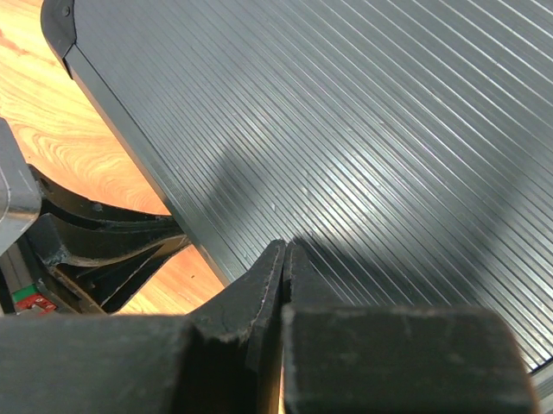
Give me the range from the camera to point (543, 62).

~10.7 cm

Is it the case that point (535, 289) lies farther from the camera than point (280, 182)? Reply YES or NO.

NO

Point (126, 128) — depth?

~19.9 cm

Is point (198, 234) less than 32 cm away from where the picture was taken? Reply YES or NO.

YES

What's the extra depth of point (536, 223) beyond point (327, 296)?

~2.0 cm

